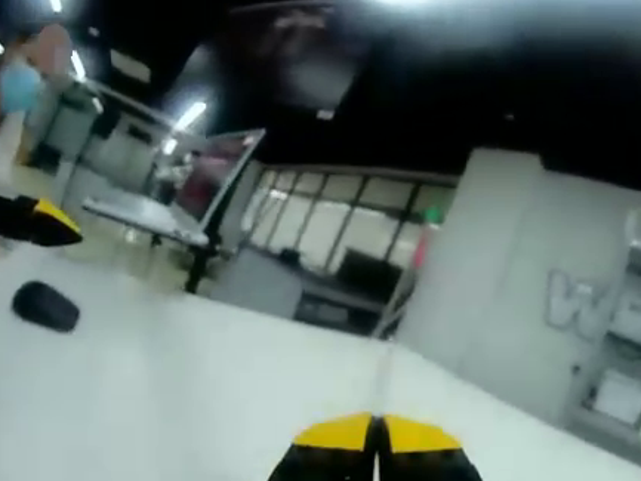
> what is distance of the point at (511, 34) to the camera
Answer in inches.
around 57.2in
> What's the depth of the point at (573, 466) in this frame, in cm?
around 34.9cm
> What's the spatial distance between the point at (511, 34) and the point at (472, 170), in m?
around 1.532m
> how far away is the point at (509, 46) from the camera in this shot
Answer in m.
around 1.555m
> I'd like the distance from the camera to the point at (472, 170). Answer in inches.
around 109.5in
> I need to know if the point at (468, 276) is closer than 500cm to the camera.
yes
